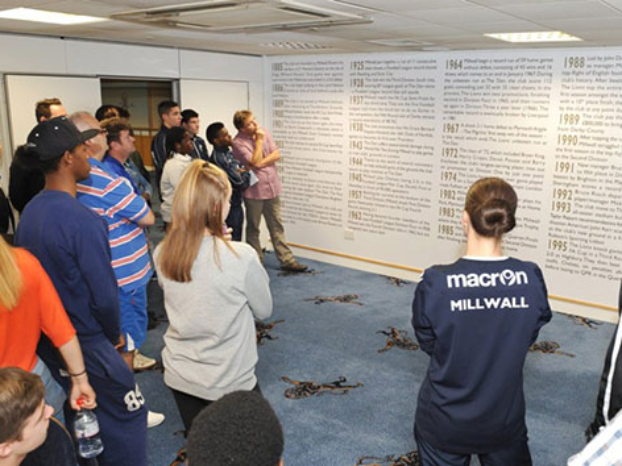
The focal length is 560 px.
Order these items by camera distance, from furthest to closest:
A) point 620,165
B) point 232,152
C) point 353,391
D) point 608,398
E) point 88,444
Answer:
1. point 232,152
2. point 620,165
3. point 353,391
4. point 88,444
5. point 608,398

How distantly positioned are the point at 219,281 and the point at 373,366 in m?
2.02

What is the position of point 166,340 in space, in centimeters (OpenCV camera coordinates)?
(-58, 44, 232)

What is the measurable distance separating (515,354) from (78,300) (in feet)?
5.04

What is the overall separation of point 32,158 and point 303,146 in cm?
432

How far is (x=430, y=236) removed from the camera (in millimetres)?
5540

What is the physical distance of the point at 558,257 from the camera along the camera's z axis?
479 centimetres

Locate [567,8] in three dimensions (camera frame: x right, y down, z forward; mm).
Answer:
(1267, -1111, 2696)

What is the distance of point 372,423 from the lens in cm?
311

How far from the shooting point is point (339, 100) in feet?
19.3

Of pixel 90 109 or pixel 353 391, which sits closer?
pixel 353 391

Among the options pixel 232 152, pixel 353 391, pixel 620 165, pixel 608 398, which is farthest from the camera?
pixel 232 152

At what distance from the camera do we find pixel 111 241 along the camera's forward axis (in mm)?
2928

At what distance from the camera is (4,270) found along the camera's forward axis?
1.66 meters

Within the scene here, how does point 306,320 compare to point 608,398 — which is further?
point 306,320

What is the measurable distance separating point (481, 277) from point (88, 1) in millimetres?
2464

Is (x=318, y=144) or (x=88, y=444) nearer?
(x=88, y=444)

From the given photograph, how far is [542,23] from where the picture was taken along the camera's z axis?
10.5ft

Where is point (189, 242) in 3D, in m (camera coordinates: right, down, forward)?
(-0.44, 0.04, 2.09)

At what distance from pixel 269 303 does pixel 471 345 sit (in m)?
0.82

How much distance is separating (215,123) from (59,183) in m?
3.46

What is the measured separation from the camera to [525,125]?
475 cm

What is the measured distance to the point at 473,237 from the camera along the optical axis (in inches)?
70.9
